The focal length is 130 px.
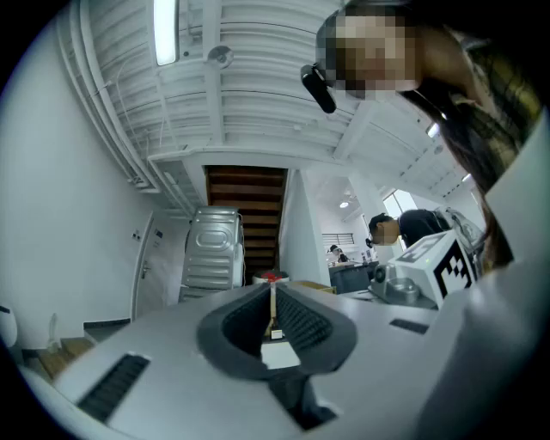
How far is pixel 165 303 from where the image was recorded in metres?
2.000

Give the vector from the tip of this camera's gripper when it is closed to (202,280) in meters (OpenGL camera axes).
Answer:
(-0.634, -0.456, -0.861)

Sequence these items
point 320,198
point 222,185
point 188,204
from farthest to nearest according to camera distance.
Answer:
point 320,198, point 188,204, point 222,185

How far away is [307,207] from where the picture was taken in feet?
4.876

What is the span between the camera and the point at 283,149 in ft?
5.051

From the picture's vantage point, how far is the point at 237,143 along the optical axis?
1484mm

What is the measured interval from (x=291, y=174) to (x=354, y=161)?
1063 millimetres

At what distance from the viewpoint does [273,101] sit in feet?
3.690

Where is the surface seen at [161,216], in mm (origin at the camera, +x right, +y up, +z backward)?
(-2418, 89, -2227)

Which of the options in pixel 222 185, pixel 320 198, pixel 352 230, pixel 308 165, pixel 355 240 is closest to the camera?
pixel 308 165

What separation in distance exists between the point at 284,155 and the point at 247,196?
85.8cm

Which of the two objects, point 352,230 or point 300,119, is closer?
point 300,119

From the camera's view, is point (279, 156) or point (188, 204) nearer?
point (279, 156)

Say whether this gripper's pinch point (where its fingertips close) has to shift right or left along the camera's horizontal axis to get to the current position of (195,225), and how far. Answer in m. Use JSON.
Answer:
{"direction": "left", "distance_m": 0.803}

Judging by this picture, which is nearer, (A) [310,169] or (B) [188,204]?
(A) [310,169]

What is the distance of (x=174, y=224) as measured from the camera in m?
2.708

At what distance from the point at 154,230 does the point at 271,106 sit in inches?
114.08

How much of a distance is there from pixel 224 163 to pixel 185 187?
1.220 metres

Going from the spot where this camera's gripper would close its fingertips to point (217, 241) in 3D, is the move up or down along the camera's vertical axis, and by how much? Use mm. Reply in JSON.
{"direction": "down", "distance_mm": 141}

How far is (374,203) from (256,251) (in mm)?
2310

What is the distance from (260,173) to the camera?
1.882 m

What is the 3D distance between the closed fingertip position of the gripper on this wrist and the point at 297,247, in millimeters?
1685

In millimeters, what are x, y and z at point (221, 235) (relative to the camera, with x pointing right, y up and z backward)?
(-517, -141, -1181)

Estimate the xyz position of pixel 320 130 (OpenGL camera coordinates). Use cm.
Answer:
(58.8, 120.3, -145.8)

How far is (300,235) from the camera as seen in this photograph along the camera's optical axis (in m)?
1.674

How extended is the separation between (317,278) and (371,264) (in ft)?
2.697

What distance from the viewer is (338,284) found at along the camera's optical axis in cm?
123.2
